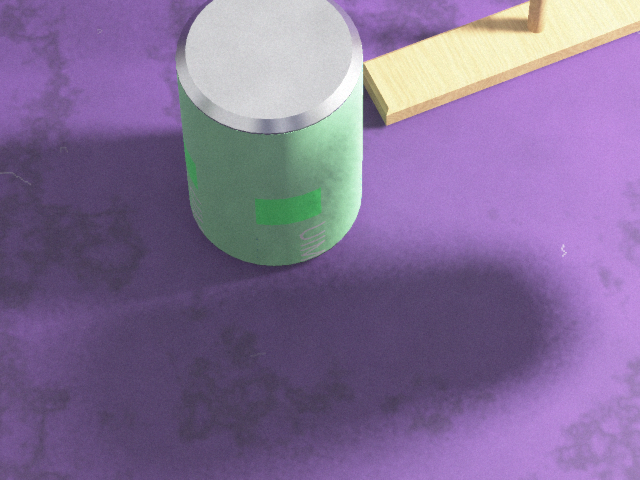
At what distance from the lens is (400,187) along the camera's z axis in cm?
108.5

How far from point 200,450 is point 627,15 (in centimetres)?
27.9

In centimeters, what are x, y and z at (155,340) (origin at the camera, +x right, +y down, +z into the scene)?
(-6.9, 4.2, 104.8)

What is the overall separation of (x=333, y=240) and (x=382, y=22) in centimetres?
12.3

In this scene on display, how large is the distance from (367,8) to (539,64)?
84 mm

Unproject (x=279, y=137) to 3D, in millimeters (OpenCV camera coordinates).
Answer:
(-16, -40, 976)

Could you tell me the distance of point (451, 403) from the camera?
103.1 cm

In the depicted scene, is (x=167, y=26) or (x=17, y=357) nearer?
(x=17, y=357)

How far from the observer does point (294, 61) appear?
0.986 meters

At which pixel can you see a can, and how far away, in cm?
(272, 126), 97.3 cm

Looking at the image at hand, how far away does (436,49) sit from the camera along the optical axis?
110.8 centimetres

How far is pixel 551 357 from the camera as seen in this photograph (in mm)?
1041

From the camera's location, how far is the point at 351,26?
0.997 metres

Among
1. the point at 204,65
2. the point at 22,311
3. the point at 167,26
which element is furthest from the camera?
the point at 167,26

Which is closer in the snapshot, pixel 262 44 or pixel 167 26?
pixel 262 44

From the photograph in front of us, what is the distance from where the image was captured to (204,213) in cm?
105.1

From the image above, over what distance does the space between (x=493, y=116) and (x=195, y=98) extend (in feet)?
0.576

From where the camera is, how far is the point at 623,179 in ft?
3.563
